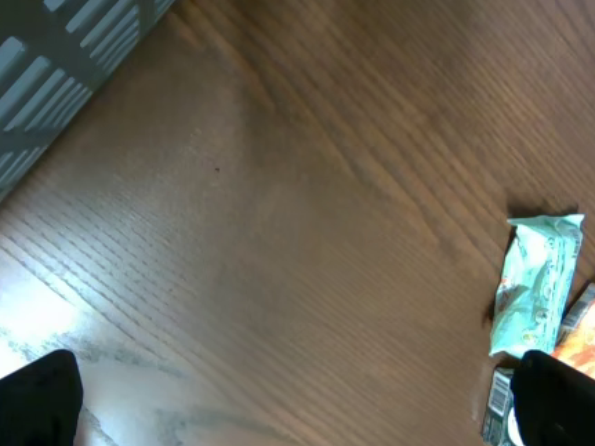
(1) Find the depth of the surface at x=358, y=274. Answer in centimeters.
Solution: 33.0 cm.
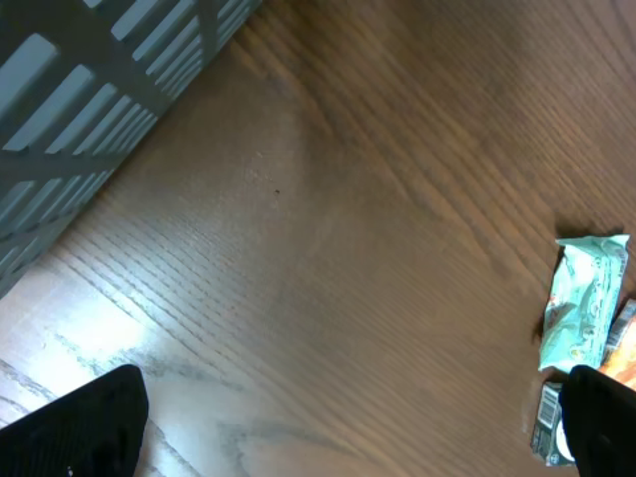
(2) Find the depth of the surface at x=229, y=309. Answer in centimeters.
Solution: 30.5 cm.
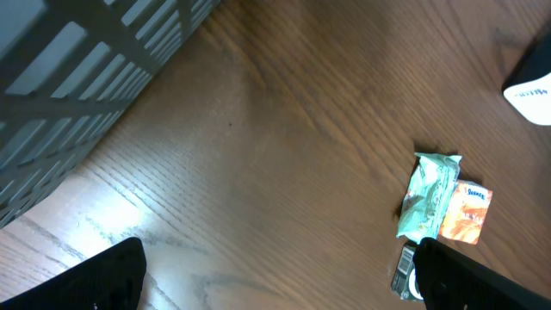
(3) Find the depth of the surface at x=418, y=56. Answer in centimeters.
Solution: 33.9 cm.
